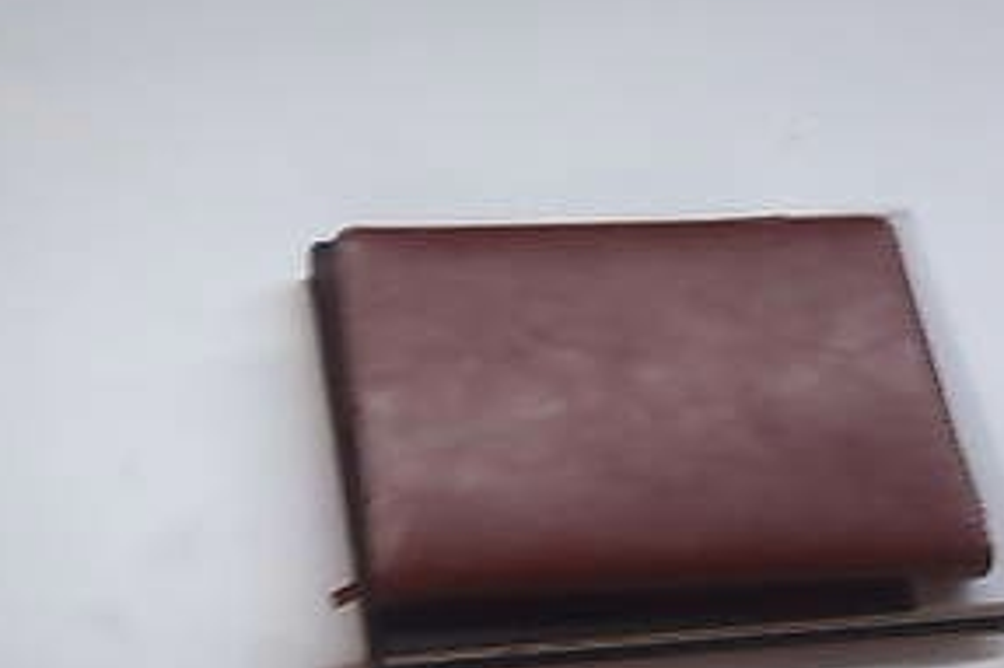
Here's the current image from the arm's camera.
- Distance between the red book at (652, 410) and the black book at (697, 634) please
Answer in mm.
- about 81 millimetres
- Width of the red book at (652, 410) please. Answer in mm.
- about 223 millimetres
